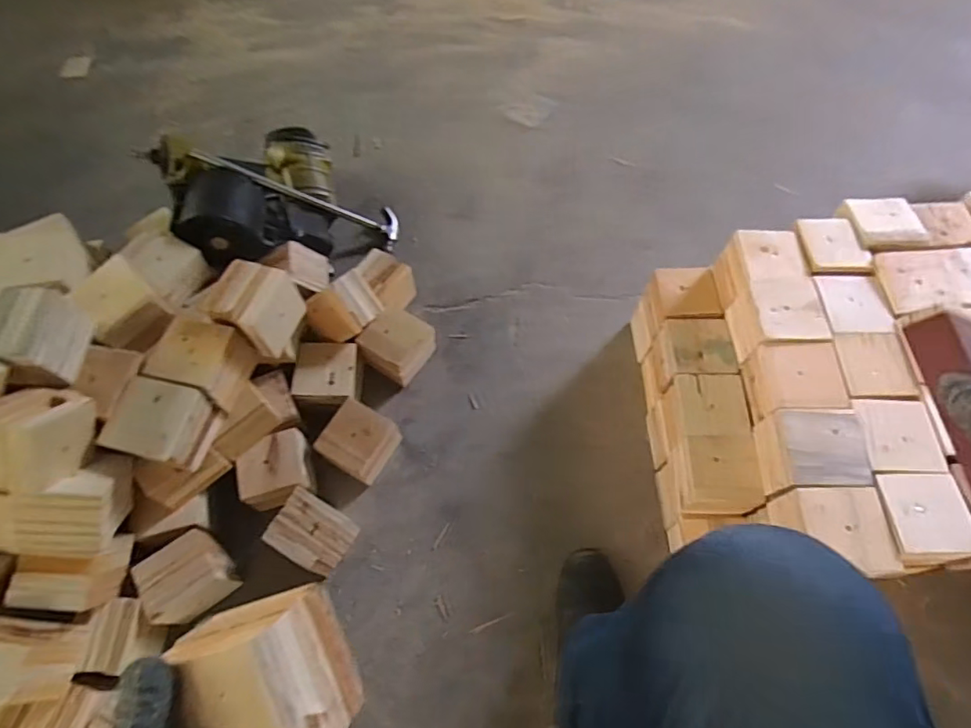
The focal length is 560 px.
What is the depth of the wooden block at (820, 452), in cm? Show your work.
Edges: (757, 452), (868, 453)
Real size parallel to the image plane: about 14.0 cm
Size in the image = sqrt((868 - 757)^2 + (453 - 452)^2) = 111 px
Depth = focal length * real size / size in the image = 560 * 14.0 / 111 = 70.6 cm
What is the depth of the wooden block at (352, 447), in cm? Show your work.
Edges: (330, 420), (389, 461)
Real size parallel to the image plane: about 11.5 cm
Size in the image = sqrt((389 - 330)^2 + (461 - 420)^2) = 72 px
Depth = focal length * real size / size in the image = 560 * 11.5 / 72 = 89.4 cm
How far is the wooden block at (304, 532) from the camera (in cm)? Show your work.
Edges: (279, 511), (345, 556)
Real size parallel to the image plane: about 11.9 cm
Size in the image = sqrt((345 - 279)^2 + (556 - 511)^2) = 80 px
Depth = focal length * real size / size in the image = 560 * 11.9 / 80 = 83.3 cm
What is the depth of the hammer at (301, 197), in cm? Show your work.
Edges: (190, 151), (393, 245)
Real size parallel to the image plane: about 42.3 cm
Size in the image = sqrt((393 - 190)^2 + (245 - 151)^2) = 224 px
Depth = focal length * real size / size in the image = 560 * 42.3 / 224 = 105.8 cm
